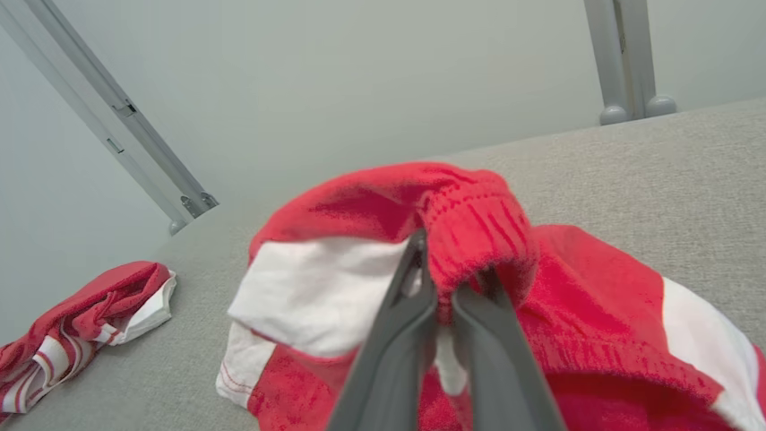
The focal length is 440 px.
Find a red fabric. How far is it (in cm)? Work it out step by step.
Position in the image: (109, 300)
Edges: (44, 313), (82, 368)
Size in the image = √((82 - 44)² + (368 - 313)²) = 67 px
True size ≈ 6.1 cm
Depth = focal length · true size / size in the image = 440 · 6.1 / 67 = 40.1 cm
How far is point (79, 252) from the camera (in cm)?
82.9
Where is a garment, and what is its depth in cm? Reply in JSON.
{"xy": [305, 302], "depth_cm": 11.7}
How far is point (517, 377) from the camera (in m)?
0.06
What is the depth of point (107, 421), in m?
0.34
